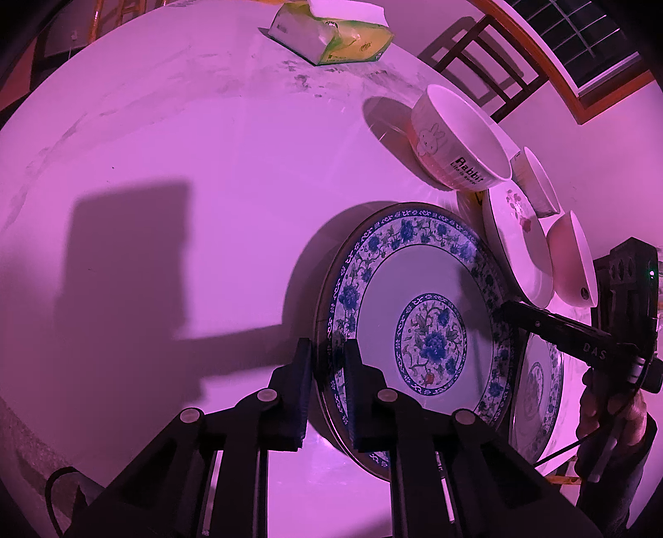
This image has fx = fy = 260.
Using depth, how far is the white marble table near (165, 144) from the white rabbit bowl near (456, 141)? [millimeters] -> 206
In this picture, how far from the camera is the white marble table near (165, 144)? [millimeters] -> 127
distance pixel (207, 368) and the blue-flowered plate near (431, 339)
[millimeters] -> 140
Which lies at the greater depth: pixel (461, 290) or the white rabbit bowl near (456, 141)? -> pixel (461, 290)
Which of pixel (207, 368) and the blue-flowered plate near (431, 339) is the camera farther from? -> blue-flowered plate near (431, 339)
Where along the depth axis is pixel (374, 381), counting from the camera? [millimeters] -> 89
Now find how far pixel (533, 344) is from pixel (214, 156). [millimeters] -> 356
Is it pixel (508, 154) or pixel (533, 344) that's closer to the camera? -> pixel (533, 344)
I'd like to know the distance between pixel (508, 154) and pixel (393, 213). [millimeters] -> 433
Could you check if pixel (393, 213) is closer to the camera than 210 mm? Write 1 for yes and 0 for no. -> 1
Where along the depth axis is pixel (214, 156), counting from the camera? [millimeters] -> 139
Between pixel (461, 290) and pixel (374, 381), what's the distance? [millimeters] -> 133
